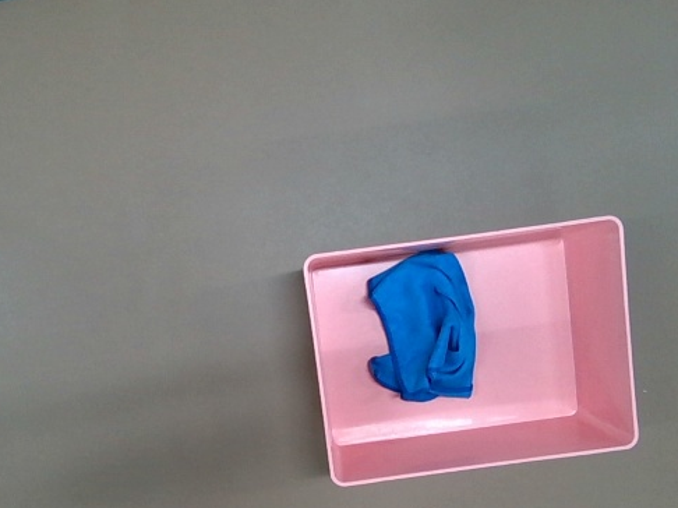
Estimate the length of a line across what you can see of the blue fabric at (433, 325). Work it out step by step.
True size ≈ 10.1 cm
Opposite edges: (383, 327), (474, 325)
Size in the image = √((474 - 383)² + (327 - 325)²) = 91 px
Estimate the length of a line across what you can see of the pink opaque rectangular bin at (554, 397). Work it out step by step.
True size ≈ 33.3 cm
Opposite edges: (318, 371), (628, 331)
Size in the image = √((628 - 318)² + (371 - 331)²) = 313 px
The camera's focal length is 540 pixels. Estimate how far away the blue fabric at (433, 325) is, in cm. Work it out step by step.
Distance = focal length · true size / size in the image = 540 · 10.1 / 91 = 59.9 cm
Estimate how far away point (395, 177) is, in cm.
62.7
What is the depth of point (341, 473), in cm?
58.7
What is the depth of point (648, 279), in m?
0.635
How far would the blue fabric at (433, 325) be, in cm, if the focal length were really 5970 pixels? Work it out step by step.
Distance = focal length · true size / size in the image = 5970 · 10.1 / 91 = 662.6 cm
